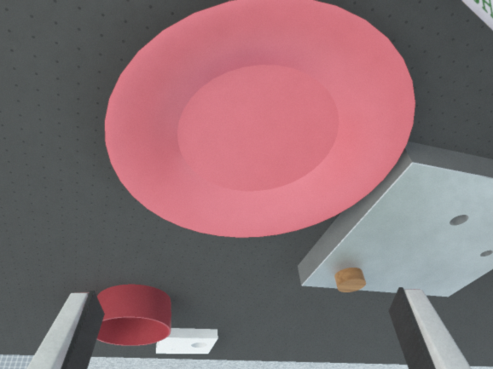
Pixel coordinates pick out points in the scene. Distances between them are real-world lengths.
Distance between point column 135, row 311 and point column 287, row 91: 0.224 meters
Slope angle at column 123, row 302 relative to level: 88°
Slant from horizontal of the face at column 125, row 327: 87°
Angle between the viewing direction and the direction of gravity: 48°
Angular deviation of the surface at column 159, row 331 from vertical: 1°
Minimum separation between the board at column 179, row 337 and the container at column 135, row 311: 0.038 meters
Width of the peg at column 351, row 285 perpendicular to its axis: 0.023 meters
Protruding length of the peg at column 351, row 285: 0.010 meters
